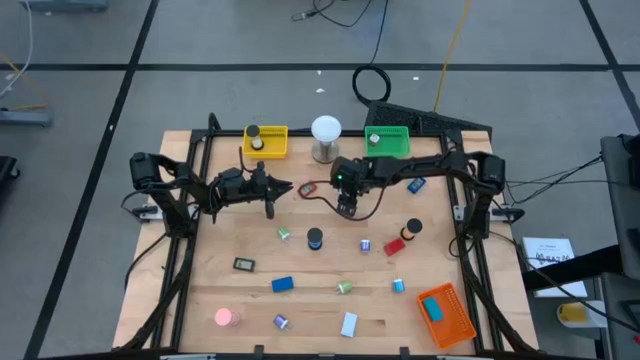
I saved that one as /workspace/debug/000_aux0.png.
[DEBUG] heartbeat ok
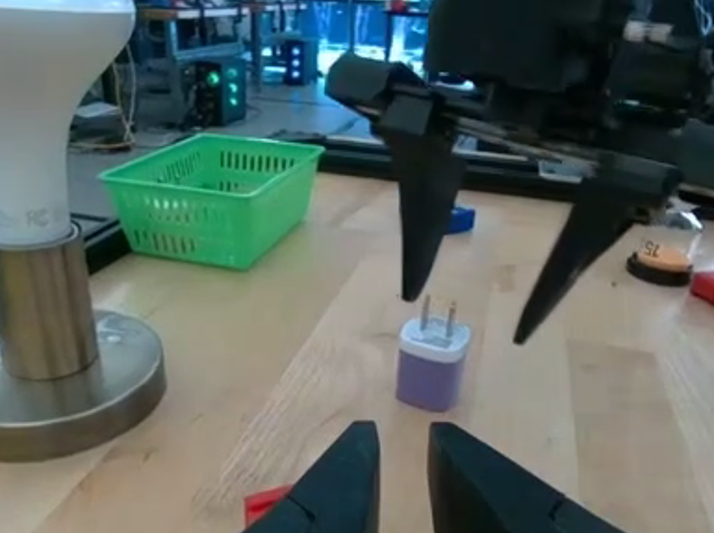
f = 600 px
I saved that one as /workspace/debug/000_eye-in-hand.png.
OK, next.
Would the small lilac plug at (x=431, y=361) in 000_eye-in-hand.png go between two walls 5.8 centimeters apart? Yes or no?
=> Yes
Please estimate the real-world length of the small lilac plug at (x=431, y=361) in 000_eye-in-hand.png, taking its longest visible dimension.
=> ~4.4 centimeters
